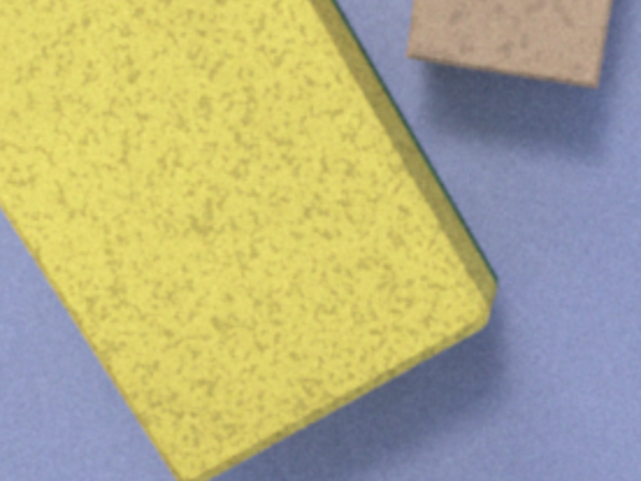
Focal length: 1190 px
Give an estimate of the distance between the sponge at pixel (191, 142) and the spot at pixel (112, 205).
17 millimeters
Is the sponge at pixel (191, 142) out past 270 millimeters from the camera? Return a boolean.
false
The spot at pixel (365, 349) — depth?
203 millimeters
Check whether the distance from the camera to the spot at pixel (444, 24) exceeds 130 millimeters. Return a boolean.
true
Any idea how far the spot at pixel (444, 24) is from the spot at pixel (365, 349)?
57 millimeters
